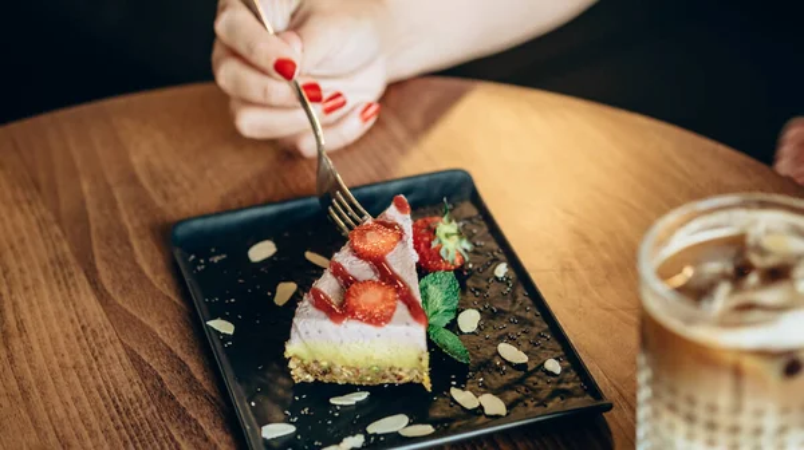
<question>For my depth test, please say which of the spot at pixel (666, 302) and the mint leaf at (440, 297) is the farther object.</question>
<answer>The mint leaf at (440, 297).</answer>
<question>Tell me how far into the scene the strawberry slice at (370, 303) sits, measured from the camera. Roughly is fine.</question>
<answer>~0.71 m.</answer>
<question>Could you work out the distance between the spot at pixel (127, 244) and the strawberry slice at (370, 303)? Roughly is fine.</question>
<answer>~0.17 m.</answer>
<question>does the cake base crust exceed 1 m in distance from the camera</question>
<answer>No.</answer>
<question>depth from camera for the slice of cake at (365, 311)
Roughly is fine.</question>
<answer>~0.70 m.</answer>
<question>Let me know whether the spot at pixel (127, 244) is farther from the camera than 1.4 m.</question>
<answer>No.</answer>
